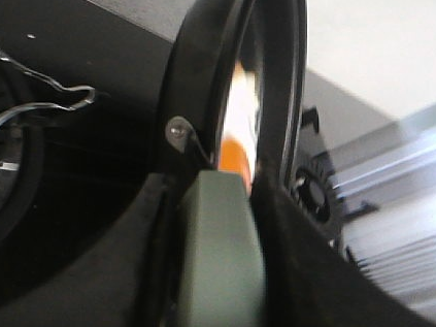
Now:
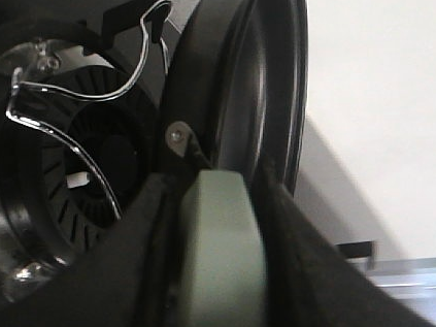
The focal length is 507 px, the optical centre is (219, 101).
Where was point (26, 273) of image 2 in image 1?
out of view
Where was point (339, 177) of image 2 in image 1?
hidden
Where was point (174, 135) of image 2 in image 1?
moved
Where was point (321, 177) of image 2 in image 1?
hidden
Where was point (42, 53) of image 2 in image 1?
out of view
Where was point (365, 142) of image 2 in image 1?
hidden
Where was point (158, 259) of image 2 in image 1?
on the gripper
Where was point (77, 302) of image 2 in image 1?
on the gripper
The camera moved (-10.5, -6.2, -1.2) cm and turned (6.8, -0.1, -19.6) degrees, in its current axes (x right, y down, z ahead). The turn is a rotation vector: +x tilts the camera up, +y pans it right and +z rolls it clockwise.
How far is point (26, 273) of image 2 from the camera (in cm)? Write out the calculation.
Match in image 1: out of view, so can't triangulate
Depth ≈ 23.9 cm
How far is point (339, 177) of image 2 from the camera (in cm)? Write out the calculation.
Match in image 1: hidden, so can't triangulate
Depth ≈ 80.4 cm
